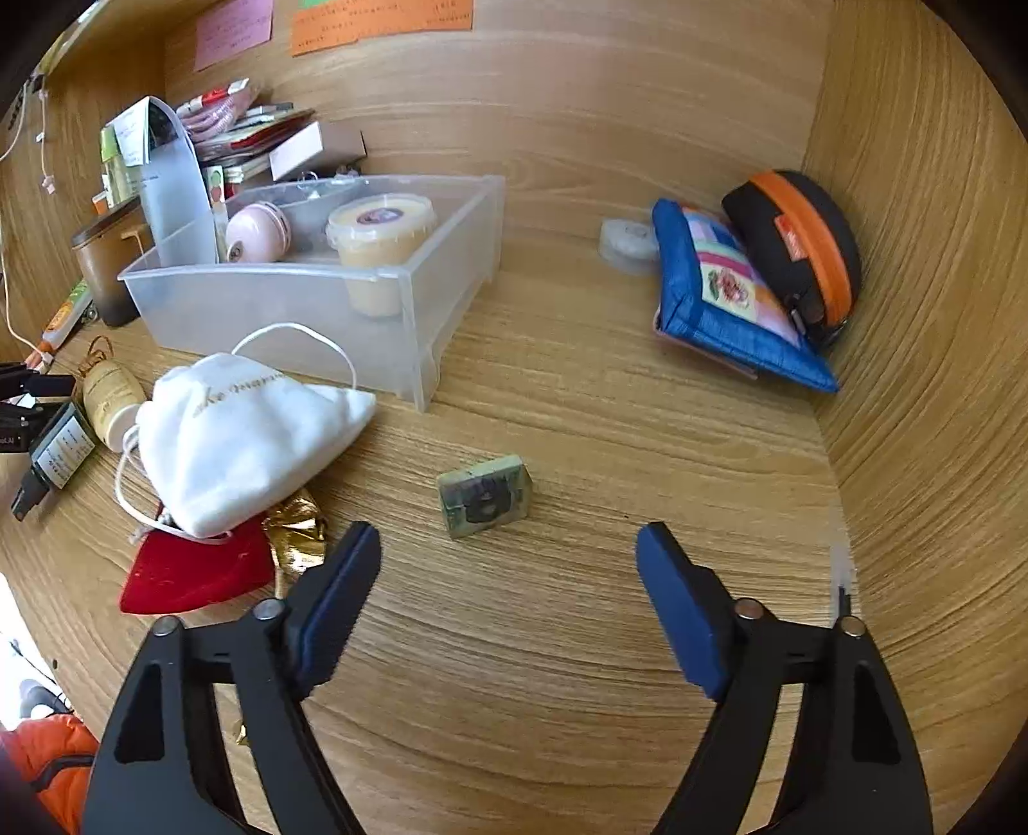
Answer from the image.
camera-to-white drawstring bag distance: 0.12 m
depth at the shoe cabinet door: Not in frame
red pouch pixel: x=193, y=572
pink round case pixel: x=257, y=232
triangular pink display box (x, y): No triangular pink display box visible
